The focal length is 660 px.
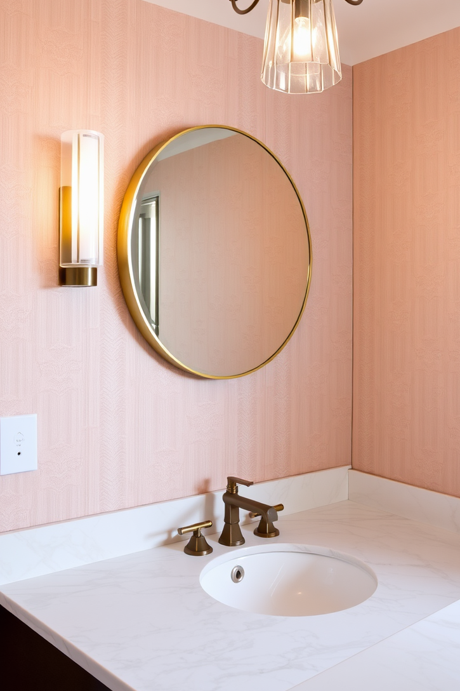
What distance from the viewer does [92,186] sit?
1470mm

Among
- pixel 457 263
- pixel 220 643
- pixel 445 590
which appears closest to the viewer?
pixel 220 643

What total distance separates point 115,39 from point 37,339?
0.76 m

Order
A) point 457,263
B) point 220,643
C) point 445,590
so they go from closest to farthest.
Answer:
point 220,643 < point 445,590 < point 457,263

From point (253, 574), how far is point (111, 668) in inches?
24.0

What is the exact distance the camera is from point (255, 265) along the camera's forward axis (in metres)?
1.85

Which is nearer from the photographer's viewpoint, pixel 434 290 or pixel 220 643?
pixel 220 643

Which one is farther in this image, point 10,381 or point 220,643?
point 10,381

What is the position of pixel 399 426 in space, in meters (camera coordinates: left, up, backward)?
(-0.51, -0.24, -2.02)

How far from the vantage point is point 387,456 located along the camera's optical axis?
81.2 inches

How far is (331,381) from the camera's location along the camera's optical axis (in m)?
2.11

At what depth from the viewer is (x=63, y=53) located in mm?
1504

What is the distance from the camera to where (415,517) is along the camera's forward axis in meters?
1.95

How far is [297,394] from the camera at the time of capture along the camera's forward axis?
2.01m

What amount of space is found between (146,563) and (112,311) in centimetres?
60

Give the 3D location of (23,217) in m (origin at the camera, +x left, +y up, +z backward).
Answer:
(0.46, 0.28, -1.46)

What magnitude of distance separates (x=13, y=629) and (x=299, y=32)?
1283 mm

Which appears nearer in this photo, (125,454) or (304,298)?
(125,454)

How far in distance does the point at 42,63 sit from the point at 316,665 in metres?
1.34

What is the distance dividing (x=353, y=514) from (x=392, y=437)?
10.3 inches

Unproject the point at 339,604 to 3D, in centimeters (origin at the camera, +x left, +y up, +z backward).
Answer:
(-26, -61, -161)

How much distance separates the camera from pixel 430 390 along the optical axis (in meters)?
1.92

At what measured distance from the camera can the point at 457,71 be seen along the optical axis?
179cm
